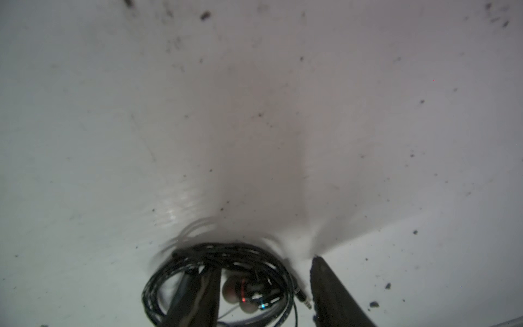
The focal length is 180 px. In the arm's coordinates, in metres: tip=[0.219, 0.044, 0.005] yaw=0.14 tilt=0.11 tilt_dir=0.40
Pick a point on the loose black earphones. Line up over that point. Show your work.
Loose black earphones: pixel (234, 290)
Where the gripper would land: (264, 267)
Gap right in the image ≈ -0.015 m
Gap up in the image ≈ -0.008 m
Image right, in the arm's axes = (cos(yaw), sin(yaw)) = (cos(0.14), sin(0.14)) = (0.990, 0.140)
Image up, in the arm's axes = (-sin(yaw), cos(yaw)) = (-0.140, 0.990)
Move = gap right × image right + gap up × image up = -0.015 × (0.990, 0.140) + (-0.008) × (-0.140, 0.990) = (-0.014, -0.010) m
Target = tip + move = (0.219, 0.044) + (-0.014, -0.010) = (0.205, 0.034) m
Distance to move = √((-0.014)² + (-0.010)²) = 0.017 m
Already lined up (within 0.02 m)? 0.017 < 0.02, so yes
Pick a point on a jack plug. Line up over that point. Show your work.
Jack plug: pixel (303, 299)
Where the gripper would land: (264, 267)
Gap right in the image ≈ 0.025 m
Gap up in the image ≈ -0.033 m
Image right, in the arm's axes = (cos(yaw), sin(yaw)) = (cos(0.14), sin(0.14)) = (0.990, 0.140)
Image up, in the arm's axes = (-sin(yaw), cos(yaw)) = (-0.140, 0.990)
Move = gap right × image right + gap up × image up = 0.025 × (0.990, 0.140) + (-0.033) × (-0.140, 0.990) = (0.029, -0.029) m
Target = tip + move = (0.219, 0.044) + (0.029, -0.029) = (0.248, 0.015) m
Distance to move = √(0.029² + (-0.029)²) = 0.041 m
Already lined up (within 0.02 m)? 0.041 ≥ 0.02, so no
